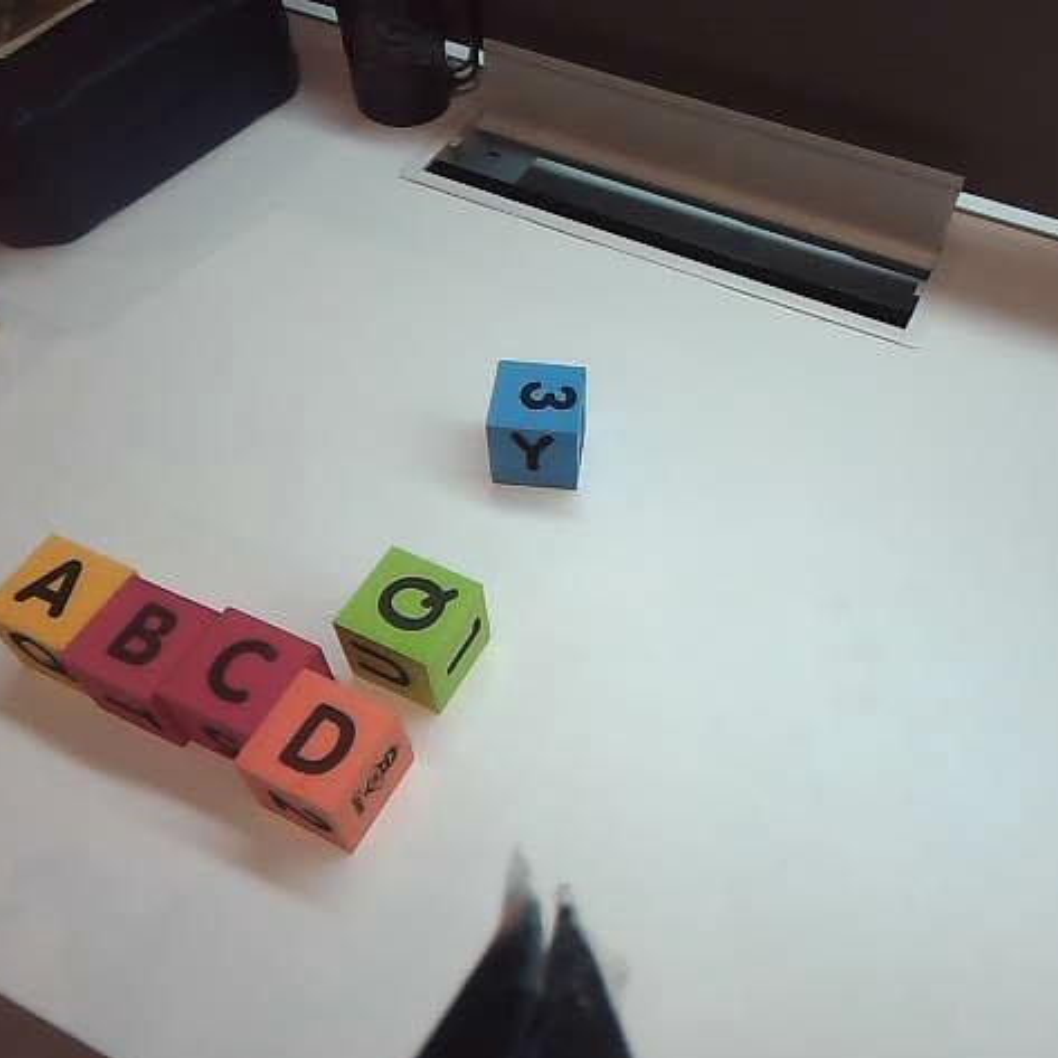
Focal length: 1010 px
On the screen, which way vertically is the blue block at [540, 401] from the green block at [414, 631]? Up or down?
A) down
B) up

B

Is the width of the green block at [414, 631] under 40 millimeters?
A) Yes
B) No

B

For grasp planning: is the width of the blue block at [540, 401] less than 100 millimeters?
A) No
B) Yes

B

